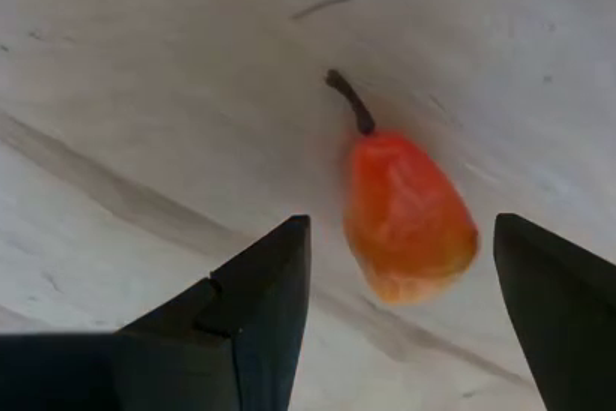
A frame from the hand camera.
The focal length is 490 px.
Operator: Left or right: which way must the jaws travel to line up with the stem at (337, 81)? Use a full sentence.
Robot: The lateral correction needed for the stem at (337, 81) is to the left.
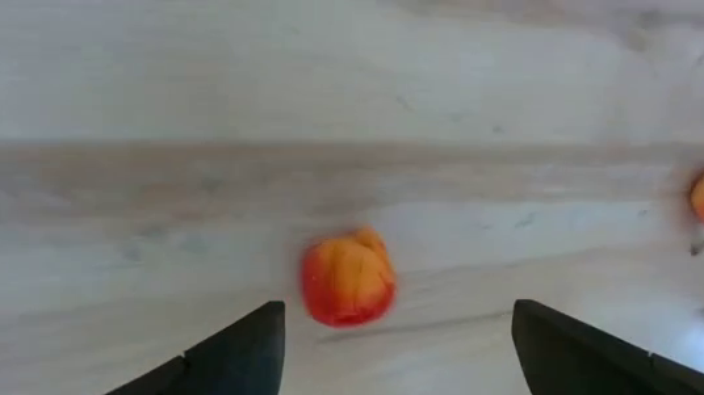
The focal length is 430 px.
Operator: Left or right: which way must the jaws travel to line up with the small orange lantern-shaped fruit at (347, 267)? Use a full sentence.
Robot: The lateral correction needed for the small orange lantern-shaped fruit at (347, 267) is to the left.
